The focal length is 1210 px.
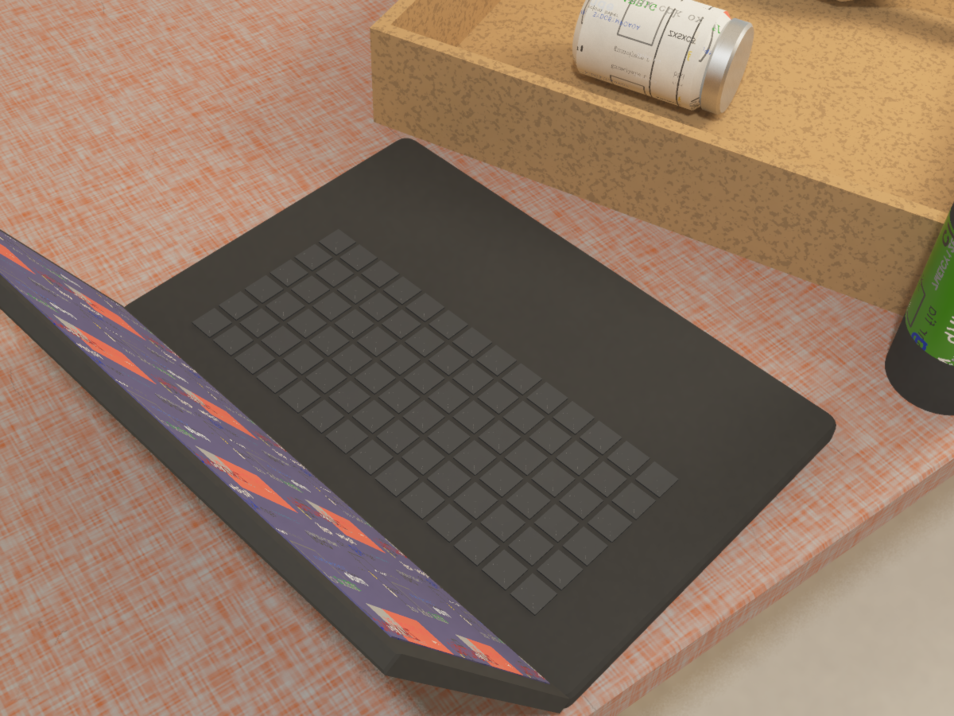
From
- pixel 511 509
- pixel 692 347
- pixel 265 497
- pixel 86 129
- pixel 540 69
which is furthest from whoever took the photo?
pixel 540 69

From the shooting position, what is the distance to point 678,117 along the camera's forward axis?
0.84 metres

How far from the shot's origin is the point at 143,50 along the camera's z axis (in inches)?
34.51

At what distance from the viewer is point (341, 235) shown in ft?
2.42

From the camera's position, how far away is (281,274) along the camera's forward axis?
0.71 metres

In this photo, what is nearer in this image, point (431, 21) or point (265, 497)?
point (265, 497)

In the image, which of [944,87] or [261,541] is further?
[944,87]

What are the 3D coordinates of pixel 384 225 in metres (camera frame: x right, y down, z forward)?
(-0.057, -0.082, 0.746)

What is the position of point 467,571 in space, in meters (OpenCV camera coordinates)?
(-0.004, 0.104, 0.587)

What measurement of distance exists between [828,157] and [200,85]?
43.7cm

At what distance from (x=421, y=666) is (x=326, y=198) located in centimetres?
43.8

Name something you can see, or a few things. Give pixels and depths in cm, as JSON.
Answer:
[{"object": "jar", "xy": [665, 49], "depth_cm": 80.2}]

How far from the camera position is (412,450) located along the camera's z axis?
633 mm

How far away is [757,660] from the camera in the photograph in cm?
127.7

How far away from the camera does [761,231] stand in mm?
734

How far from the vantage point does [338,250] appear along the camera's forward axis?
0.73 metres

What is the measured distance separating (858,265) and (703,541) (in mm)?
217

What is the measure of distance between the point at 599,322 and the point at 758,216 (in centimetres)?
12.1
